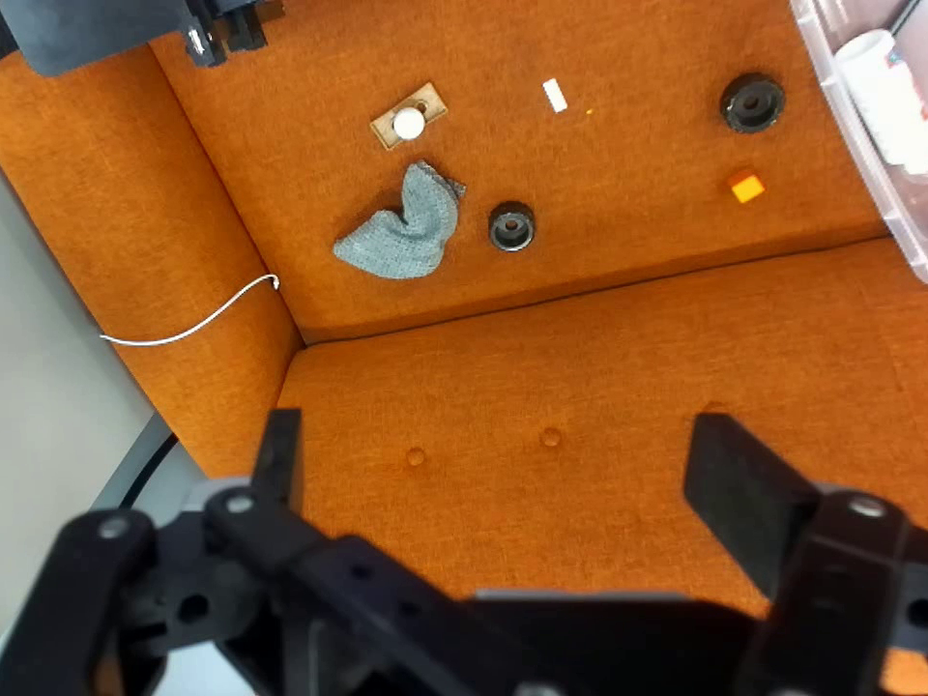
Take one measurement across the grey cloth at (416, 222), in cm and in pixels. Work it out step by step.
True span ≈ 16.8 cm
Endpoints: (368, 272), (456, 182)
Apparent span = √((456 − 368)² + (272 − 182)²) = 126 px
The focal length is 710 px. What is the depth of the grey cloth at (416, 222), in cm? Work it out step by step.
Depth = focal length × true span ÷ apparent span = 710 × 16.8 ÷ 126 = 94.7 cm
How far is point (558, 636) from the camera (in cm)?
8.9
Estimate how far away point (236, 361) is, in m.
1.043
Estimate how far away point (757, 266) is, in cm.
90.2
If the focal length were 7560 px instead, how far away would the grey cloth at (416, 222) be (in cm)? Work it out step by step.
Depth = focal length × true span ÷ apparent span = 7560 × 16.8 ÷ 126 = 1008.0 cm
